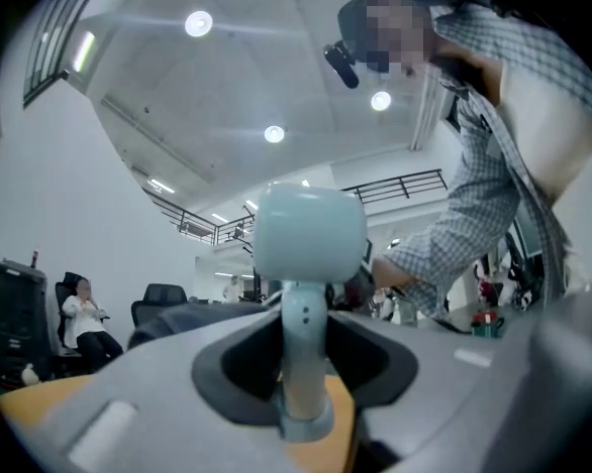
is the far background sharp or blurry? blurry
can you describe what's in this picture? a fisheye view of a bright, high-ceilinged indoor space, with a pale blue device part up front, a person in a checkered shirt leaning in on the right and someone seated on the left.
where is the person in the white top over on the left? they're sitting on a dark office chair near the white wall.
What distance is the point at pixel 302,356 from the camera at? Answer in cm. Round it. 10 cm
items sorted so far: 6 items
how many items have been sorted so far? 6 items
